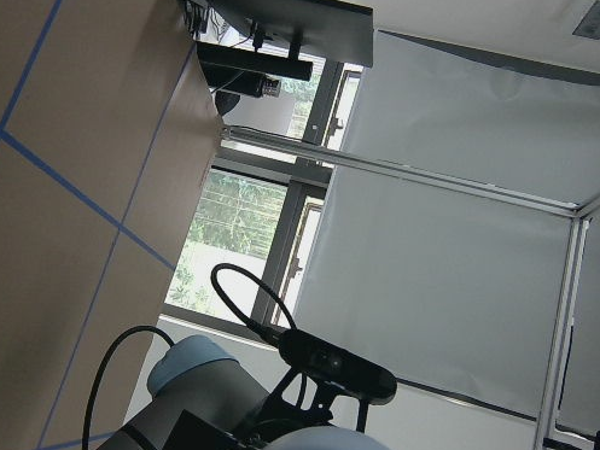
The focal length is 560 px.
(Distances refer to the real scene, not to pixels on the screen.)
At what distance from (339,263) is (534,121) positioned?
119.0 cm

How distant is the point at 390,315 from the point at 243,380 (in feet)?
6.56

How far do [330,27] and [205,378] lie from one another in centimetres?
70.5

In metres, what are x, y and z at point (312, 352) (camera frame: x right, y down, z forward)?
(0.010, 0.106, 0.464)

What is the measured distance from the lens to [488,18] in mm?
2618

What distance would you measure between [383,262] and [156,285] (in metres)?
1.47

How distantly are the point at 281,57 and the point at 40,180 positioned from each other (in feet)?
2.02

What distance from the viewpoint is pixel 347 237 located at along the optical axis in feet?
8.48

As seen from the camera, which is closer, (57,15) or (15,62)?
(15,62)

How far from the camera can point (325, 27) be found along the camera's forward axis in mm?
1028

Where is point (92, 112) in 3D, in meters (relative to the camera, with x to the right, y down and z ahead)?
(-0.301, -0.163, 0.800)

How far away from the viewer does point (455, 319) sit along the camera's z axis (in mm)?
2488

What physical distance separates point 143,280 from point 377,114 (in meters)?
1.93

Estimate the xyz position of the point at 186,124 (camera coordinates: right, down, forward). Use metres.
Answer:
(-0.243, -0.214, 1.190)

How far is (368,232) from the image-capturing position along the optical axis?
8.477 feet

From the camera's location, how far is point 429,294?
8.250 feet

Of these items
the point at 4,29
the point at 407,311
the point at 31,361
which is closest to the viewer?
the point at 4,29

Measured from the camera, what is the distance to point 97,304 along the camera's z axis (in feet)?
3.23

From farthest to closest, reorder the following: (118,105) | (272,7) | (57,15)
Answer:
(272,7) → (118,105) → (57,15)

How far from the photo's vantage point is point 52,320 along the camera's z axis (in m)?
0.84

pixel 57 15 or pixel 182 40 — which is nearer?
pixel 57 15

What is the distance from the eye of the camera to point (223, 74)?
1284mm

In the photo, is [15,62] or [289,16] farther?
[289,16]
